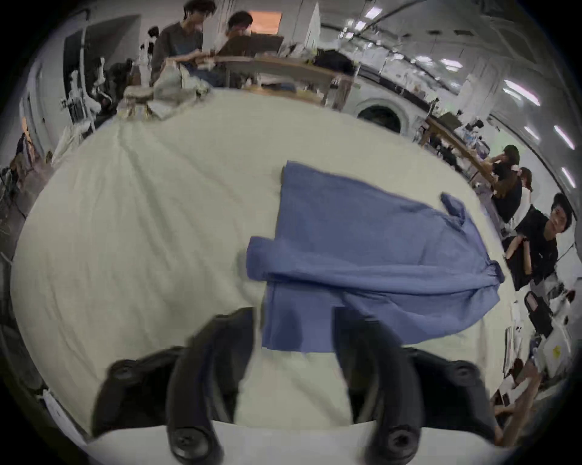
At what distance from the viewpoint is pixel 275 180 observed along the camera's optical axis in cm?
25.7

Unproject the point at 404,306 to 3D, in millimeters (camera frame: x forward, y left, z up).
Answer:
(183, -150, -96)

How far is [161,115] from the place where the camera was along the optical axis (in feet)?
1.029

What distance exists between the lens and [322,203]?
9.58 inches

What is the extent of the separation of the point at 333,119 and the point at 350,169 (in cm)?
33.8

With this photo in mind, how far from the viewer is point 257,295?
16.3 cm

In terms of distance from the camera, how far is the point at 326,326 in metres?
0.159

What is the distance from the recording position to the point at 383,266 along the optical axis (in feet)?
0.653

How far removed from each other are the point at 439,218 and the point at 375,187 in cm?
19.0

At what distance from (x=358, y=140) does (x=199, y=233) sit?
1.600 ft

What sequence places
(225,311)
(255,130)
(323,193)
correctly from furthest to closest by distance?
(255,130) → (323,193) → (225,311)

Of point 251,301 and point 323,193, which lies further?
point 323,193

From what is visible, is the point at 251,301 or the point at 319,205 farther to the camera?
the point at 319,205

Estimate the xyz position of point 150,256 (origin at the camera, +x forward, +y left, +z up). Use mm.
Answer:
(153, 160, -27)

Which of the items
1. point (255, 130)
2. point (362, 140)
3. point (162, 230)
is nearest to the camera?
point (162, 230)

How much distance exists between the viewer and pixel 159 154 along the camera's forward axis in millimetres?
242

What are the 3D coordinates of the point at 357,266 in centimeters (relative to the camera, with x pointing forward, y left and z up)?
(19.3, -7.9, -4.0)

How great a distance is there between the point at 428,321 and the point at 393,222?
6.41 inches

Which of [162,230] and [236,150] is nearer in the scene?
[162,230]

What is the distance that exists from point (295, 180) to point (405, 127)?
3.969 ft

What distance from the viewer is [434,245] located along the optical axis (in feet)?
0.822

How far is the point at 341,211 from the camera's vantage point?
24.2 cm
